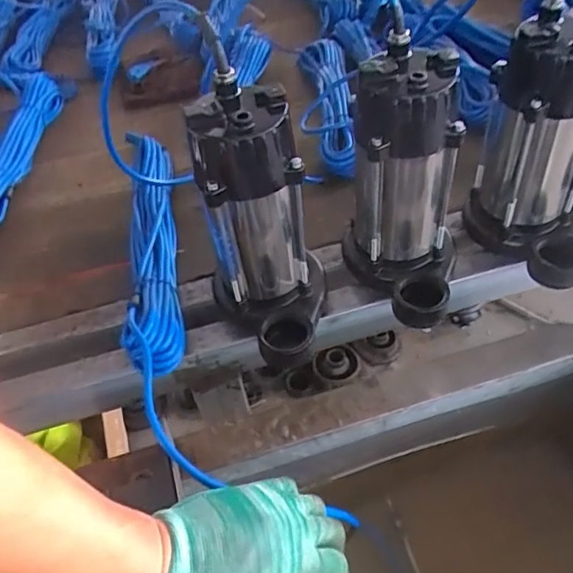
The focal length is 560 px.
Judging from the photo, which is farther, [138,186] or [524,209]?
[138,186]

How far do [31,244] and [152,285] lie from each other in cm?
24.6

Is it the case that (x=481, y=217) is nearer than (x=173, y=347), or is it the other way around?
(x=173, y=347)

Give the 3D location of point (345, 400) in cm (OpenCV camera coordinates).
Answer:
(5.6, 10.8, 53.4)

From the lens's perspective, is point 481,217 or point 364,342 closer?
point 481,217

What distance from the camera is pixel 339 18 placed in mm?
1024

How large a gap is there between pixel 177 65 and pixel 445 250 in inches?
24.65

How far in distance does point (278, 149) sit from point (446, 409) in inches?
11.78

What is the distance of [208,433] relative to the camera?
536mm

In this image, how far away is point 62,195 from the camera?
822 millimetres

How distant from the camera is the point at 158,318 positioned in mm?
583

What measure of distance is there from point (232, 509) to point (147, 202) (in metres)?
0.436

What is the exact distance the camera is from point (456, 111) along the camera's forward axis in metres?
0.789

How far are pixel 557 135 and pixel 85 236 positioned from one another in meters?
0.570

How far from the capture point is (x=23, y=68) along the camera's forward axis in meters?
1.022

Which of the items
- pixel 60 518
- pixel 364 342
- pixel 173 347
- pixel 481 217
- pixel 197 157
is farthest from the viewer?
pixel 364 342

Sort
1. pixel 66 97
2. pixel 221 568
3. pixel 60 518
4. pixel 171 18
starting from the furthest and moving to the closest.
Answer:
pixel 171 18 → pixel 66 97 → pixel 221 568 → pixel 60 518

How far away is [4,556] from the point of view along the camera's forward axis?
29.0cm

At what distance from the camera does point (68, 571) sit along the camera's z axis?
1.046 ft

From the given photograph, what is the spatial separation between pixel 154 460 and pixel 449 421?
0.294 metres

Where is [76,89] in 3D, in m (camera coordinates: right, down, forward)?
(-0.355, -0.333, 0.950)

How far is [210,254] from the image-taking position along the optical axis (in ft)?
2.248

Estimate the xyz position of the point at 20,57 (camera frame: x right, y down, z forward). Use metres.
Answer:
(-0.484, -0.418, 1.024)
